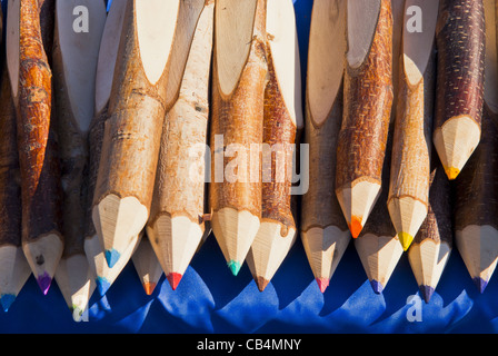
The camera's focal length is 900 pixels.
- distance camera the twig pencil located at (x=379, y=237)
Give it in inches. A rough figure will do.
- Around 11 in.
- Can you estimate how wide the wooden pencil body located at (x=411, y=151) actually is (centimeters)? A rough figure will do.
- Around 1 cm.
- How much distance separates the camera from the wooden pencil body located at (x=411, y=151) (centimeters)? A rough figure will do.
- Around 29 cm.
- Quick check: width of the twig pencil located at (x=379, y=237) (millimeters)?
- Around 14 mm.
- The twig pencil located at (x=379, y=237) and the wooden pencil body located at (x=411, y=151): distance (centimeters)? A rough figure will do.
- Around 3 cm.
